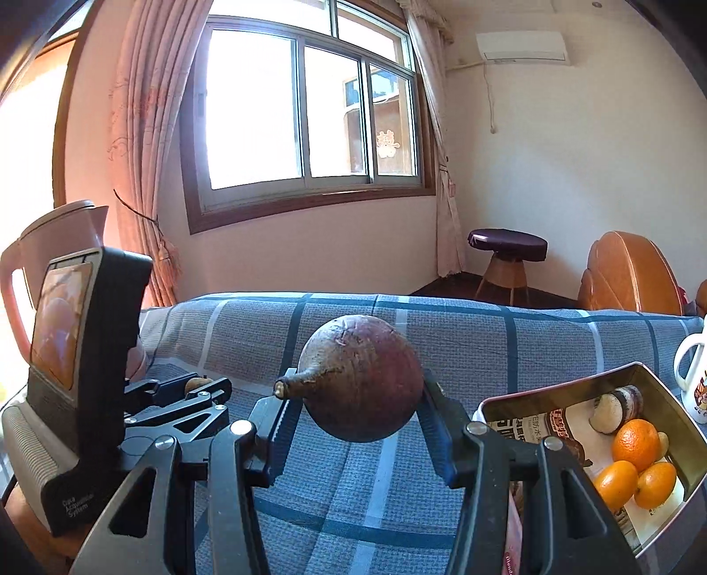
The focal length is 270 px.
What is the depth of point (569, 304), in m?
1.77
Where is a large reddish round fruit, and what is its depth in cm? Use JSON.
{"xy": [359, 380], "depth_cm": 8.5}
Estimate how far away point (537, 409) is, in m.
0.17
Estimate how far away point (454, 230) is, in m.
2.10
